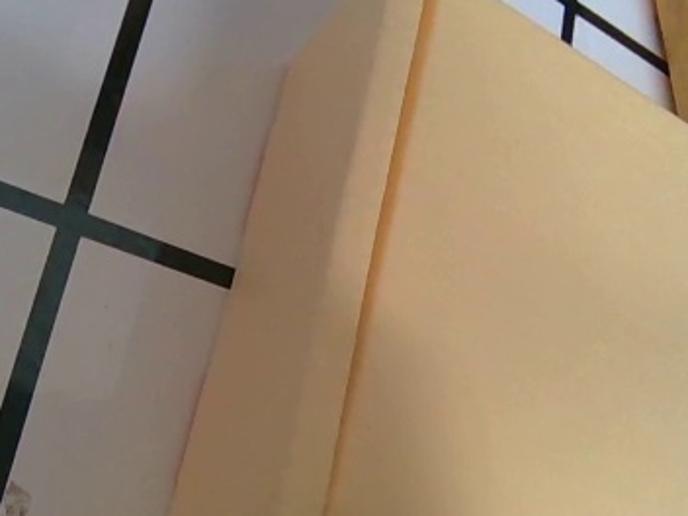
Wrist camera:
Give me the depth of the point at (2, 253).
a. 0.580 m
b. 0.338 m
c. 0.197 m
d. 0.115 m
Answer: d. 0.115 m
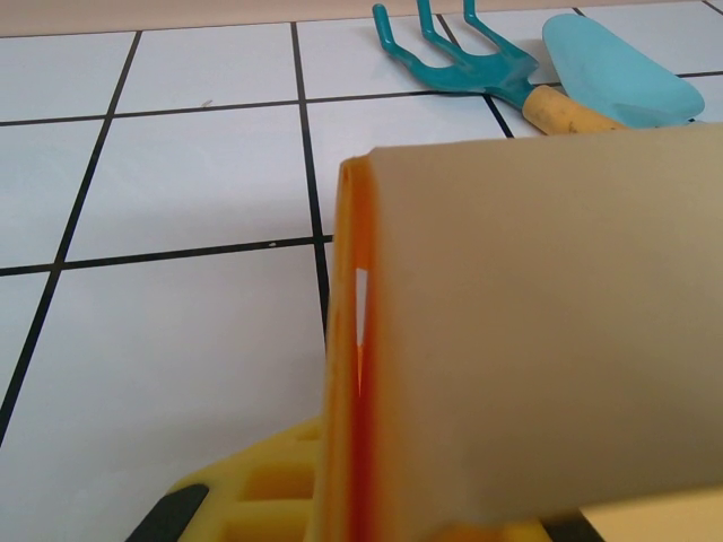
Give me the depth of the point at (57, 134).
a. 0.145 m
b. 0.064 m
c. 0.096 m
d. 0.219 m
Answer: d. 0.219 m
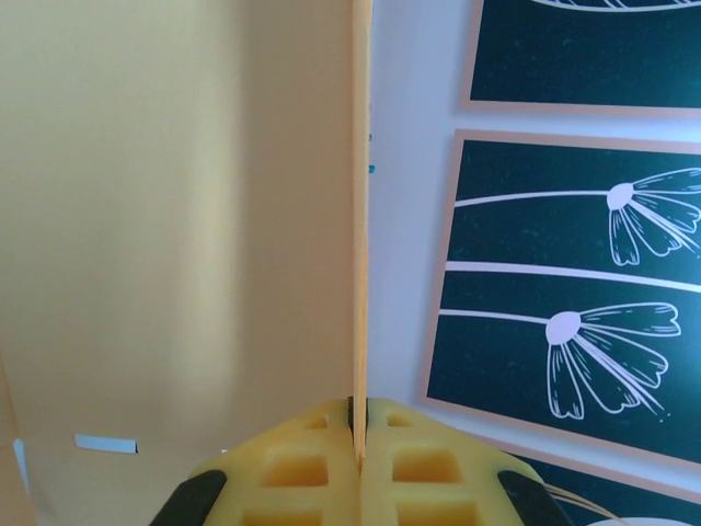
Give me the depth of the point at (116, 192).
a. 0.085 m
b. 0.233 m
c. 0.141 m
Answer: c. 0.141 m
